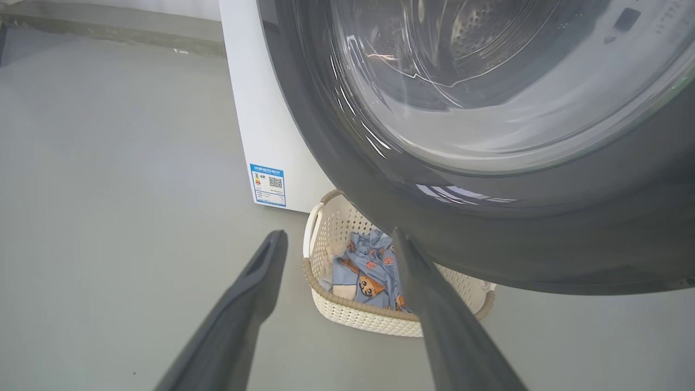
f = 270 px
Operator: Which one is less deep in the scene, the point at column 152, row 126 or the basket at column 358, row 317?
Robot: the basket at column 358, row 317
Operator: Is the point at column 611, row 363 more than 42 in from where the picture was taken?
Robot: no
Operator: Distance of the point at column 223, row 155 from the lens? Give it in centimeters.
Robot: ~70.8 cm
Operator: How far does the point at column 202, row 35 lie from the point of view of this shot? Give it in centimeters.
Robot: ~104.8 cm
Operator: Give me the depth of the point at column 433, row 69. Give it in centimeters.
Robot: ~38.3 cm
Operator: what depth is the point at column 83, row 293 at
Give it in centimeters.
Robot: ~43.2 cm
